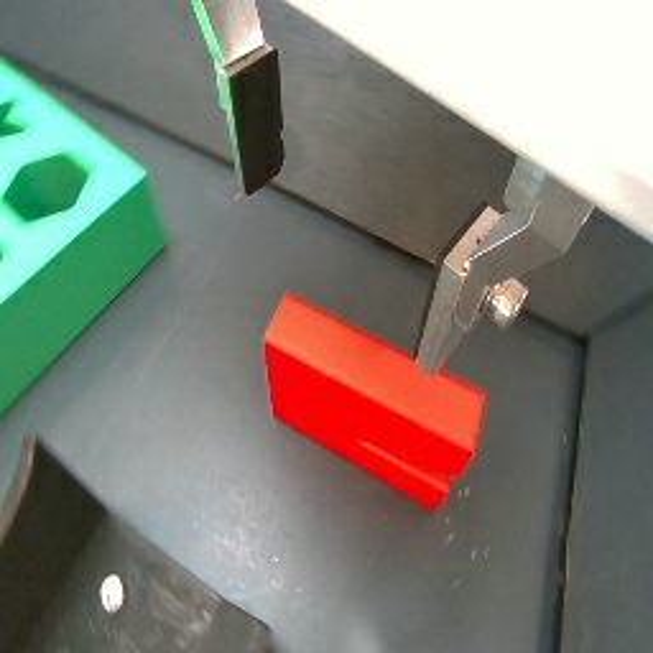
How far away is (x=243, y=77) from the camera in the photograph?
127 millimetres

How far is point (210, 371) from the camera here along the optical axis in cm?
25.2

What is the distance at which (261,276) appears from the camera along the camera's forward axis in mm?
287

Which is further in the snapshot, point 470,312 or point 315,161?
point 315,161

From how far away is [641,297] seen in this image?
24.6 centimetres

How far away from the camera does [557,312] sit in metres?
0.263

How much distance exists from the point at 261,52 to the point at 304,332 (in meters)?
0.093

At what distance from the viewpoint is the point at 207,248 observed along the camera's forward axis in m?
0.297

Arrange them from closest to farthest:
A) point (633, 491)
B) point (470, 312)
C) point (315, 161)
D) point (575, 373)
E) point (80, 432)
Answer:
point (470, 312), point (633, 491), point (80, 432), point (575, 373), point (315, 161)

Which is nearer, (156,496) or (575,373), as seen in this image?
(156,496)

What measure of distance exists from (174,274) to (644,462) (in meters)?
0.292

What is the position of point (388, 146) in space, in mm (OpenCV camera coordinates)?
(50, -97, 285)

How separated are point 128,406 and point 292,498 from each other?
0.354 ft

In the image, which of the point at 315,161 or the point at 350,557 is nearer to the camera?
the point at 350,557

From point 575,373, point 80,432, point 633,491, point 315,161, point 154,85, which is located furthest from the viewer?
point 154,85

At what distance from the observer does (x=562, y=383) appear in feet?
0.832

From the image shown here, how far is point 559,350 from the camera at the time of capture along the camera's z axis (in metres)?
0.264

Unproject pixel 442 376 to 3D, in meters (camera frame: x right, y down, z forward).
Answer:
(0.056, 0.017, 0.181)

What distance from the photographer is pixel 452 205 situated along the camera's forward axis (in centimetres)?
27.5

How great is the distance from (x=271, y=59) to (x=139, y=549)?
0.593 ft

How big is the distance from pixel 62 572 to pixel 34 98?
254mm

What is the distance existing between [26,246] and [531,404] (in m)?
0.310

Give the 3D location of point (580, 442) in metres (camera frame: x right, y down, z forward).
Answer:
(0.149, 0.050, 0.224)
